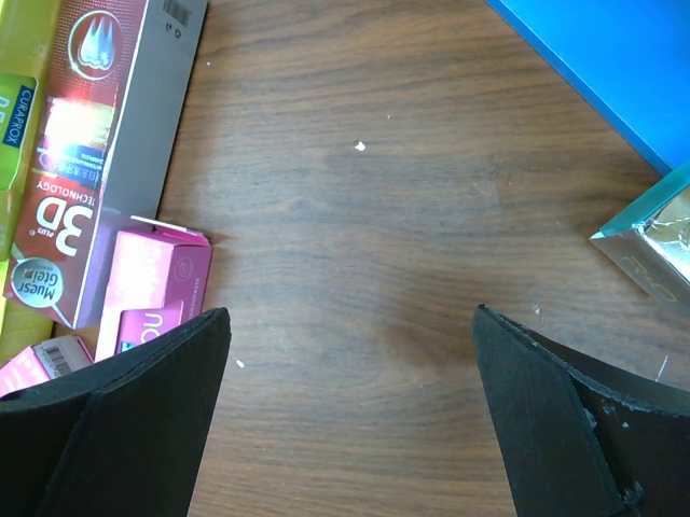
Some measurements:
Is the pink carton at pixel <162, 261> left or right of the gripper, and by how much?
Left by 3.8 inches
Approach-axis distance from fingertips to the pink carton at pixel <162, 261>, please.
Approx. 2.3 inches
